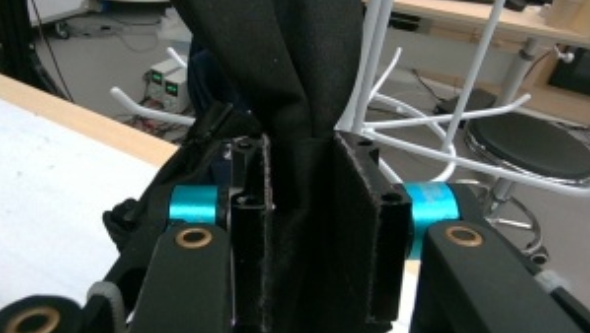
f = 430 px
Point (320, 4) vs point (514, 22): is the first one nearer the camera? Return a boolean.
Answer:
true
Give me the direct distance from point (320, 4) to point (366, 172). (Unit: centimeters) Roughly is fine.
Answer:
approx. 4 cm
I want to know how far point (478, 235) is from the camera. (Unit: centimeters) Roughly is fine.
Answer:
approx. 7 cm
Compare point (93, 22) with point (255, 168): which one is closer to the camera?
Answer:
point (255, 168)
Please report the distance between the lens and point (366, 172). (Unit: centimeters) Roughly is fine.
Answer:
approx. 9 cm
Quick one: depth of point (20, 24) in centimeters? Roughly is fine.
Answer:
approx. 123 cm
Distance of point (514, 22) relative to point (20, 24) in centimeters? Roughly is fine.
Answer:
approx. 146 cm
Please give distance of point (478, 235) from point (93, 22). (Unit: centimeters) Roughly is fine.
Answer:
approx. 283 cm
